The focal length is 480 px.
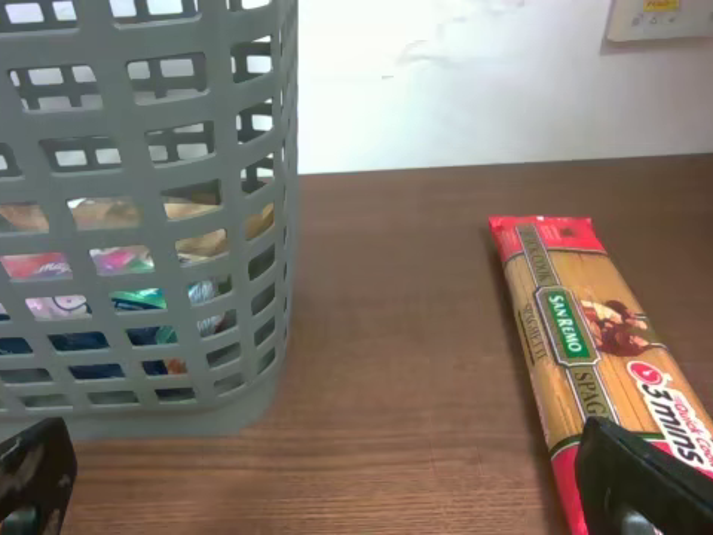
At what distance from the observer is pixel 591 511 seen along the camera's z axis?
0.285 ft

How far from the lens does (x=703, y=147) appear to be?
0.64 meters

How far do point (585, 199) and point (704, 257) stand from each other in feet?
0.43

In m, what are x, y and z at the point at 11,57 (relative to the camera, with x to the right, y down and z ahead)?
(-0.105, -0.064, 0.139)

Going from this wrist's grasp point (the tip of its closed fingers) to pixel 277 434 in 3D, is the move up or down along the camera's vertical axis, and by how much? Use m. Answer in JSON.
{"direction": "down", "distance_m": 0.065}

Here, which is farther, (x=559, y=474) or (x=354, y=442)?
(x=354, y=442)

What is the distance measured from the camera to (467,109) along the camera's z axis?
58.7 centimetres

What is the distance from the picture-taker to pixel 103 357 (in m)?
0.23

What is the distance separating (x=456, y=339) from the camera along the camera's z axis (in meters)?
0.35

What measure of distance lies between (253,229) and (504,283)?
25.1 cm

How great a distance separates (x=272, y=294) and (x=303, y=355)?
9.7 centimetres

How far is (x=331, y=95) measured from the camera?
1.863 ft

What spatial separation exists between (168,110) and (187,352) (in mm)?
123

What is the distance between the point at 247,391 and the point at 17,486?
211 millimetres

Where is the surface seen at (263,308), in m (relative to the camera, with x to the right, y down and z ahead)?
(-0.050, 0.022, 0.255)

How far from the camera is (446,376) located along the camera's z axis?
0.32 m

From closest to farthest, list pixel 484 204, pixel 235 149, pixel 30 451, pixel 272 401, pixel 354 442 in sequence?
pixel 30 451
pixel 235 149
pixel 354 442
pixel 272 401
pixel 484 204

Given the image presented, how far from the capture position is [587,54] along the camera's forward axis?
0.56m

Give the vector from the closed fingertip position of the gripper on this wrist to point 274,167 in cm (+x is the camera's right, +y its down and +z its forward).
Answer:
(-3.1, -7.9, 11.5)

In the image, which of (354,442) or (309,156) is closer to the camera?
(354,442)

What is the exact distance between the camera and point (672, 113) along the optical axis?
0.61 metres

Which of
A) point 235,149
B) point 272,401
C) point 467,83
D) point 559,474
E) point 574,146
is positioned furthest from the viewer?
point 574,146

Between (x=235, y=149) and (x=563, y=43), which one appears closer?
(x=235, y=149)

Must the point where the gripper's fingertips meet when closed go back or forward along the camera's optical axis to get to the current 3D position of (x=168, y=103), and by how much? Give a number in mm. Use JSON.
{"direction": "forward", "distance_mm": 63}

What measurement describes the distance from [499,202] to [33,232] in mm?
456

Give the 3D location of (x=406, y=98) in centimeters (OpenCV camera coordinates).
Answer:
(5.8, -20.0, 57.6)

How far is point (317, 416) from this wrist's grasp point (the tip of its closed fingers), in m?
0.21
